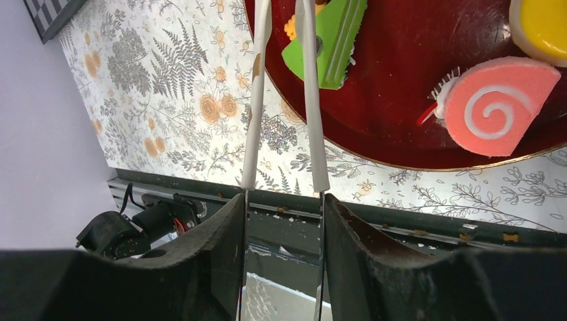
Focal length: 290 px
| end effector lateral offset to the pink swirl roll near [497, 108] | 127 millimetres right |
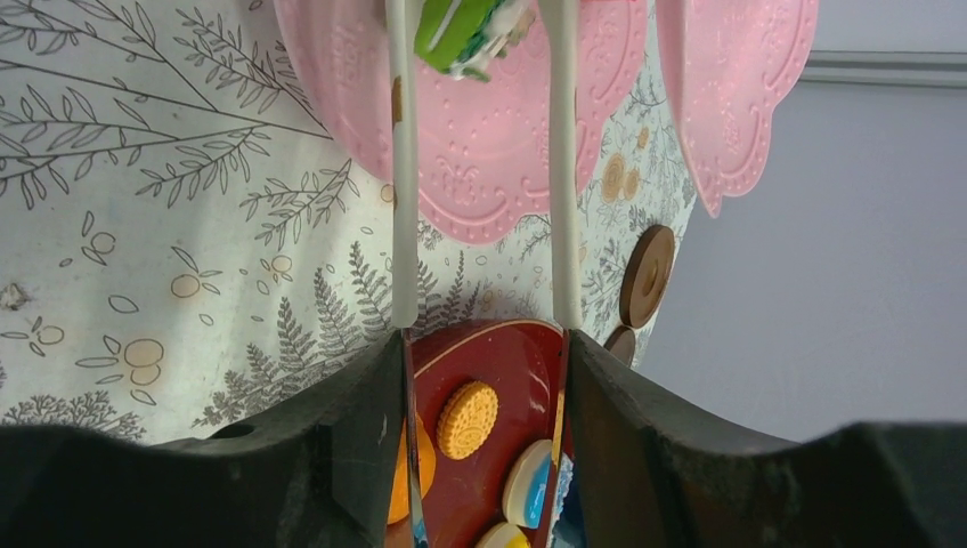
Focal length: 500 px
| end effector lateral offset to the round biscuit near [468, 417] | 11 millimetres left |
